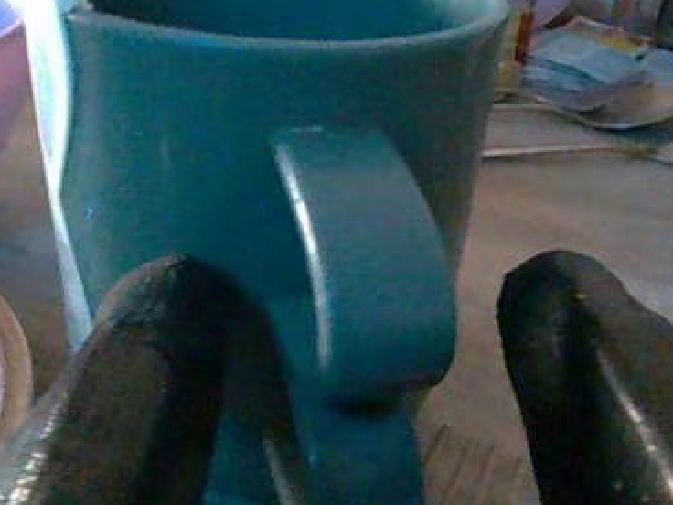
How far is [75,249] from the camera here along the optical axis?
4.41 inches

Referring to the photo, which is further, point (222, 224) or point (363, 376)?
point (222, 224)

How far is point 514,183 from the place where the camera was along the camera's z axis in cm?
32.1

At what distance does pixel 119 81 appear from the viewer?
0.093 metres

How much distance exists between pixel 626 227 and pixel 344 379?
0.786ft

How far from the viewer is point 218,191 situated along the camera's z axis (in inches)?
3.66

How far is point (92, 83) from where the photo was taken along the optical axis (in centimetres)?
9.6

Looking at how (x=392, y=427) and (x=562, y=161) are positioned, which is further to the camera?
(x=562, y=161)

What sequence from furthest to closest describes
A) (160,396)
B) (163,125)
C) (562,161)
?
(562,161) → (163,125) → (160,396)

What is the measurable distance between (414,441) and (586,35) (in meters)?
0.415

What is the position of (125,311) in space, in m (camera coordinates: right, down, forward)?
(-0.024, 0.007, 0.082)

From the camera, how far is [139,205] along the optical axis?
99 millimetres

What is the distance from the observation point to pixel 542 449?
8.6cm

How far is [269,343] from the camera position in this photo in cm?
9.4

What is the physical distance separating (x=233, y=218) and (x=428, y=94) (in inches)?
1.19

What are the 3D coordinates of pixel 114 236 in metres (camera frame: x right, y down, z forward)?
(-0.031, -0.002, 0.104)

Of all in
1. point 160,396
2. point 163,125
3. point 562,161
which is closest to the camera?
point 160,396

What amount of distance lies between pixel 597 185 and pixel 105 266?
0.261 m

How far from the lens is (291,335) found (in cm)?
8.7

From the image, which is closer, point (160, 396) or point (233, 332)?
point (160, 396)

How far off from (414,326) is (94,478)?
0.106ft

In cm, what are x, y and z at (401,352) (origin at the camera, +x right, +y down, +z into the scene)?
(0.6, 1.0, 7.3)

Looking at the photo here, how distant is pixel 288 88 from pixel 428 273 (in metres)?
0.029
